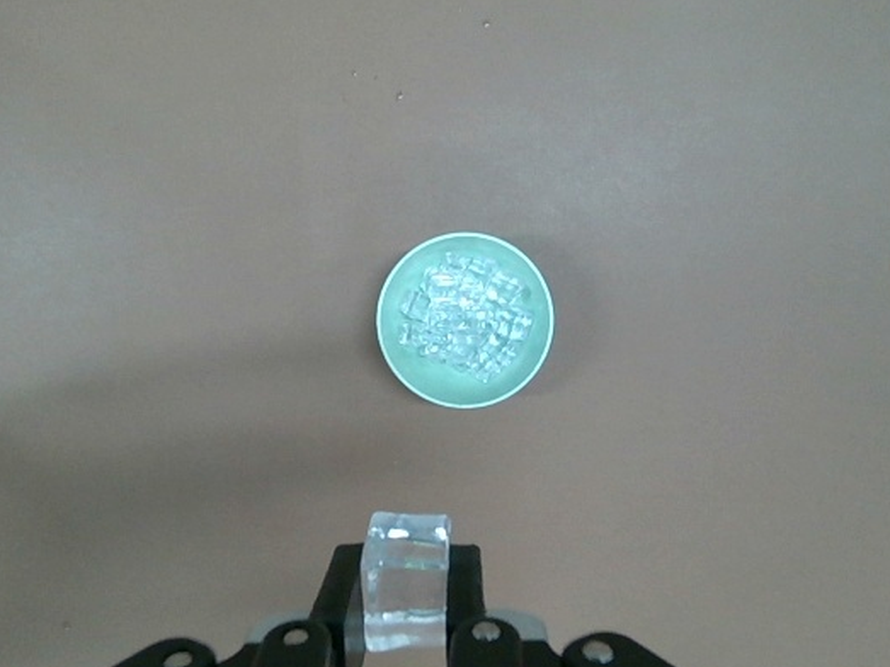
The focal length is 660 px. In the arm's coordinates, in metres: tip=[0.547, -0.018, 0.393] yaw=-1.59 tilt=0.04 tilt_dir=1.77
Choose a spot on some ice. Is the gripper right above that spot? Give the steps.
Ice: pixel (405, 550)
Where the gripper would land: (406, 581)
Offset right in the picture ≈ 0.002 m
Offset up in the picture ≈ 0.016 m
Picture right, in the arm's axes = (cos(yaw), sin(yaw)) = (cos(-1.59), sin(-1.59)) = (-0.019, -1.000)
Picture up, in the arm's axes = (-sin(yaw), cos(yaw)) = (1.000, -0.019)
Move = offset right × picture right + offset up × picture up = 0.002 × (-0.019, -1.000) + 0.016 × (1.000, -0.019) = (0.016, -0.002) m
Target = tip + move = (0.547, -0.018) + (0.016, -0.002) = (0.563, -0.020) m
Length of the move = √(0.016² + (-0.002)²) = 0.016 m
Lined up (within 0.02 m)? 0.016 < 0.02, so yes
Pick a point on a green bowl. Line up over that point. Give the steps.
Green bowl: pixel (433, 380)
Where the gripper would land: (406, 581)
Offset right in the picture ≈ -0.016 m (measured in the arm's xy plane; from this camera angle, the point appears right of the landing spot)
Offset up in the picture ≈ -0.018 m (measured in the arm's xy plane; from this camera angle, the point appears above the landing spot)
Picture right, in the arm's axes = (cos(yaw), sin(yaw)) = (cos(-1.59), sin(-1.59)) = (-0.019, -1.000)
Picture up, in the arm's axes = (-sin(yaw), cos(yaw)) = (1.000, -0.019)
Move = offset right × picture right + offset up × picture up = -0.016 × (-0.019, -1.000) + (-0.018) × (1.000, -0.019) = (-0.018, 0.016) m
Target = tip + move = (0.547, -0.018) + (-0.018, 0.016) = (0.529, -0.002) m
Length of the move = √((-0.018)² + 0.016²) = 0.024 m
Lined up before the move (within 0.02 m)? 0.024 ≥ 0.02, so no
